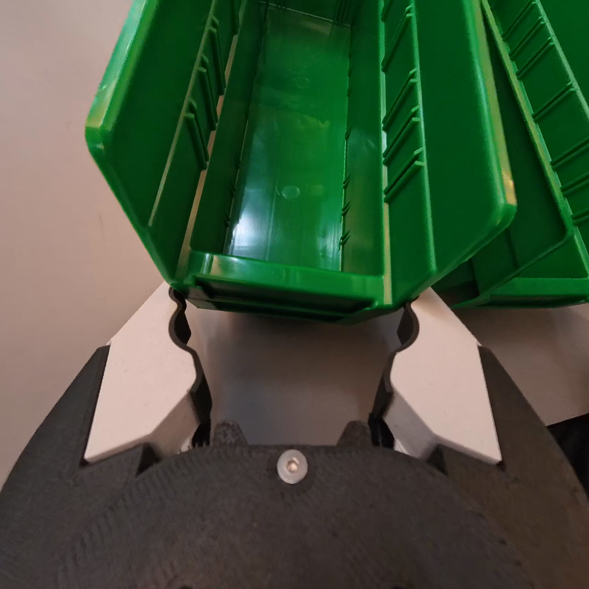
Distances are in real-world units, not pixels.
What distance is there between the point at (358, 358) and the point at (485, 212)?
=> 12.9 centimeters.
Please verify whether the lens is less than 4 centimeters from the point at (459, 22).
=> No.
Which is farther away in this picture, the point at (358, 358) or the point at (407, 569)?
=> The point at (358, 358).
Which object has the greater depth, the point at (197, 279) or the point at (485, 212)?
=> The point at (197, 279).
